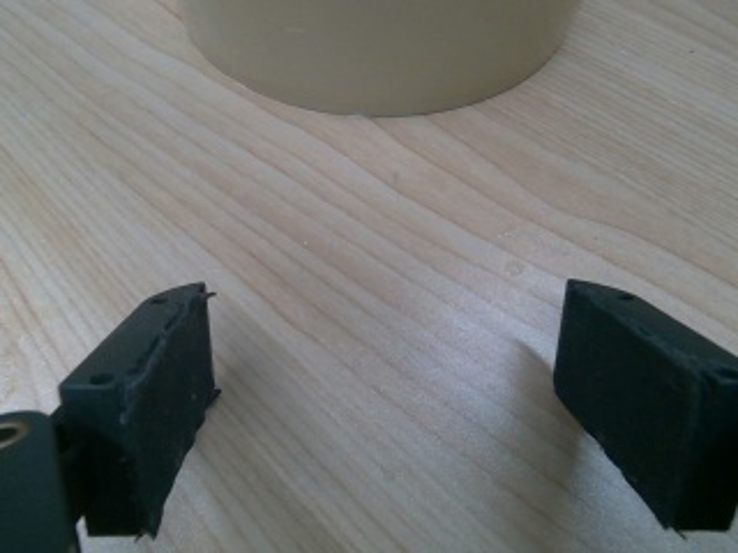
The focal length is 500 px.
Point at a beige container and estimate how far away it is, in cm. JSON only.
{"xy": [342, 56], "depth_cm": 12.7}
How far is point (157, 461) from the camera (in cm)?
6.2
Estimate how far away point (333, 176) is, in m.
0.132
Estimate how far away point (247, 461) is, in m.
0.097
